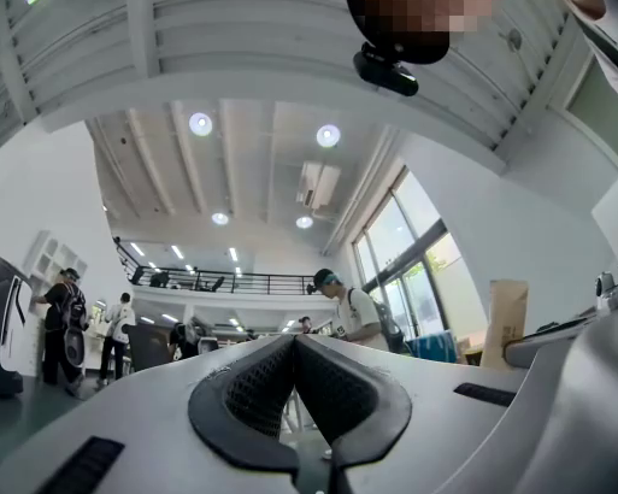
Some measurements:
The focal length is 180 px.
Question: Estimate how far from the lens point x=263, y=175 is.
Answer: 551.5 centimeters.

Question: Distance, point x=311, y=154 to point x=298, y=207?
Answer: 203.7 centimeters.

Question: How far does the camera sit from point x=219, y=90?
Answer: 95.6 centimeters.

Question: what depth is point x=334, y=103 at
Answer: 115.9 centimeters.

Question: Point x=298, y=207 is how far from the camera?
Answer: 650.0 centimeters.

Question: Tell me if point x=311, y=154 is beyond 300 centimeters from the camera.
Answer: Yes.

